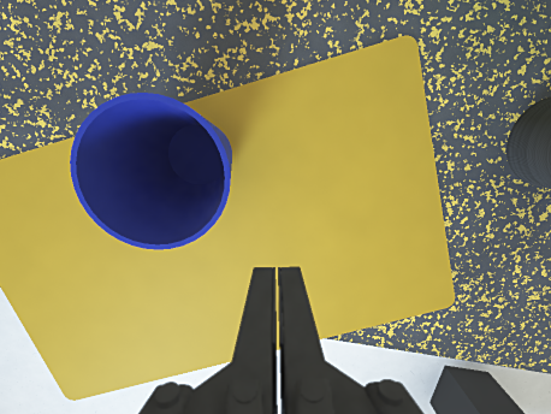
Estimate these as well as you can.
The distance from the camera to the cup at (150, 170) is 8.5 in.
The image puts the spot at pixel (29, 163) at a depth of 9.8 in.
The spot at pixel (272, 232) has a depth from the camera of 10.7 in.
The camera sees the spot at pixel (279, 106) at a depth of 9.4 in.
